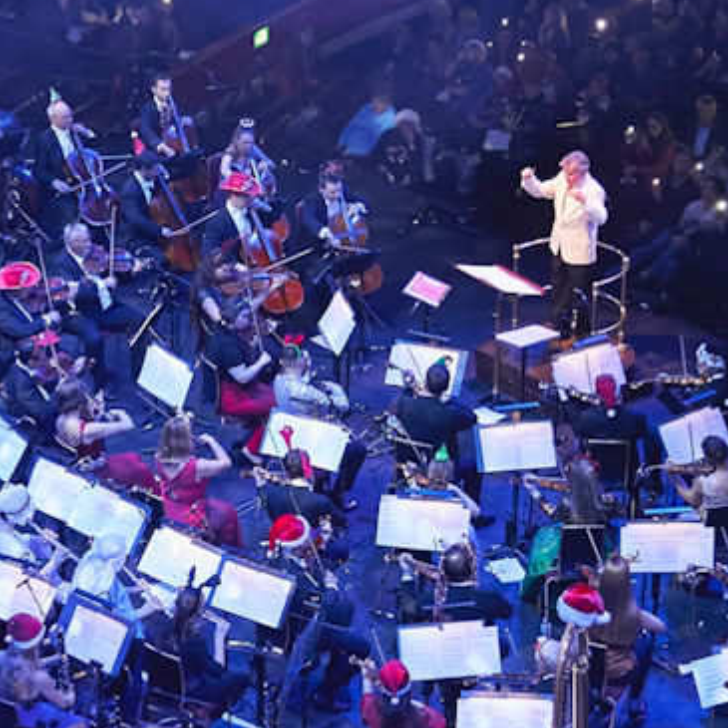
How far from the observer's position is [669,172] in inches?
734

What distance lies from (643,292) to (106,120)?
6.84 metres

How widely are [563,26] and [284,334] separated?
6658mm

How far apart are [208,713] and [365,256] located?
20.3 ft

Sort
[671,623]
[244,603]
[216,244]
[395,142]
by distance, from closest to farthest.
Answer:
[244,603]
[671,623]
[216,244]
[395,142]

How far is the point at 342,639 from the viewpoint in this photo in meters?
11.3

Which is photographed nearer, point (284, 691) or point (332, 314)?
point (284, 691)

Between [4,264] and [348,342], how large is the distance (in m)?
3.58

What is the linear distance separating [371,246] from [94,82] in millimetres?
4428

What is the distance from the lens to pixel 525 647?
41.1 ft

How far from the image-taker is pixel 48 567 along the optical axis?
10.8 m

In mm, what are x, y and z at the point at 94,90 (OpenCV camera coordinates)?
(-3240, -3287, 20840)

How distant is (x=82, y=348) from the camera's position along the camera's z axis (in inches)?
592

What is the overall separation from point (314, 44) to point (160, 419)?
7759 millimetres

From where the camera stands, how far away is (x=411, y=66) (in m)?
21.8

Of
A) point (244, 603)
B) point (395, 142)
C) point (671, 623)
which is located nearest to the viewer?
point (244, 603)

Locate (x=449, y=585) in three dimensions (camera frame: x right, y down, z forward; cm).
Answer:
(57, 148, 1163)

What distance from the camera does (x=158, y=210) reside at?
54.5ft

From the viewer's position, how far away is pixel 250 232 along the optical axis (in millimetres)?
15703

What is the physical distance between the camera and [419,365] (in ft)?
45.2

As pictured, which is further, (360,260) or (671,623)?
(360,260)

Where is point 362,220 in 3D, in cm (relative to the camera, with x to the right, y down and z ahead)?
(-2, -136, 1657)

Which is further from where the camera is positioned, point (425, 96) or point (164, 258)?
point (425, 96)
